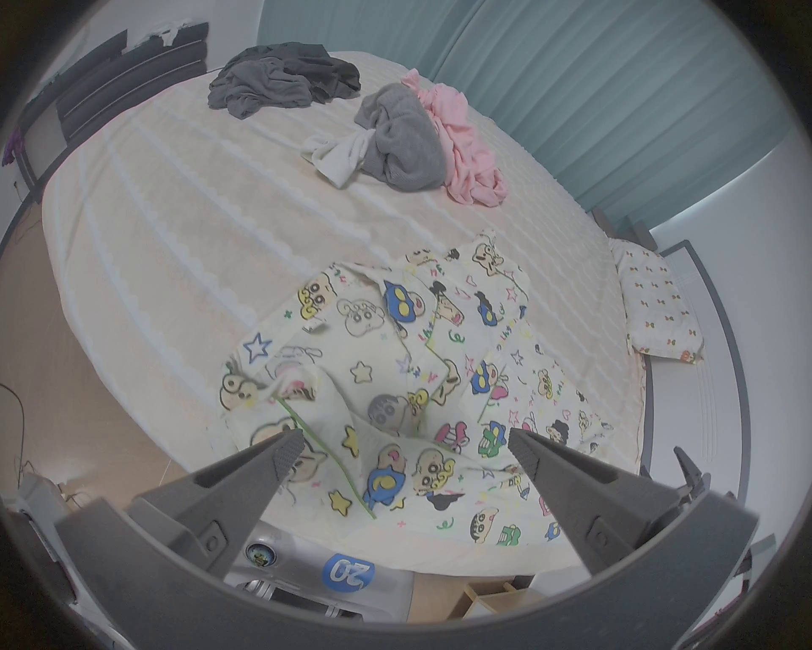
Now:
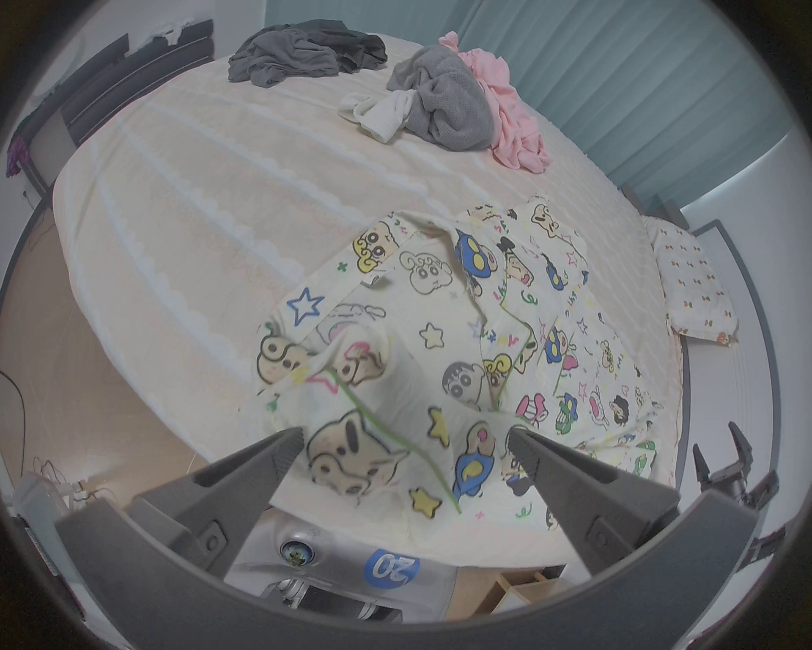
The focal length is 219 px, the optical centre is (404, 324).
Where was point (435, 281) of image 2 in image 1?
[368, 324]
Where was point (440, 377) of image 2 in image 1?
[366, 407]
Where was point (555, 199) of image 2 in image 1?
[506, 233]
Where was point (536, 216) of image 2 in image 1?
[477, 255]
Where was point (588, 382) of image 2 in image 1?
[521, 410]
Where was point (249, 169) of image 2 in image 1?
[216, 216]
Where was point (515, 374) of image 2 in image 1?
[434, 406]
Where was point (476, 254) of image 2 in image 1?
[402, 302]
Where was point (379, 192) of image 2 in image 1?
[327, 241]
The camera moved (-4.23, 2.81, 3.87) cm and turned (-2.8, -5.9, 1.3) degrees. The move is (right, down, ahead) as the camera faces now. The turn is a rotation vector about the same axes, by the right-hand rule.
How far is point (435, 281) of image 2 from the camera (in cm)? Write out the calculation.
In image 1: (368, 324)
Lens distortion: small
Without the rotation = (368, 324) rotated by (2.8, 5.9, -1.3) degrees = (391, 314)
Shift in x = 391 − 435 = -44 px
Pixels from centre = 391 − 404 = -13 px
Depth = (focal length × move right − pixels from centre × move ahead) ÷ shift = (219 × (-4.23) − (-13) × 3.87) ÷ (-44) = (-926.37 − (-50.31)) ÷ (-44) = -876.06 ÷ (-44) = 19.9 cm
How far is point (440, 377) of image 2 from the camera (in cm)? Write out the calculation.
In image 1: (366, 407)
Lens distortion: small
Without the rotation = (366, 407) rotated by (2.8, 5.9, -1.3) degrees = (391, 395)
Shift in x = 391 − 440 = -49 px
Pixels from centre = 391 − 404 = -13 px
Depth = (focal length × move right − pixels from centre × move ahead) ÷ shift = (219 × (-4.23) − (-13) × 3.87) ÷ (-49) = (-926.37 − (-50.31)) ÷ (-49) = -876.06 ÷ (-49) = 17.9 cm
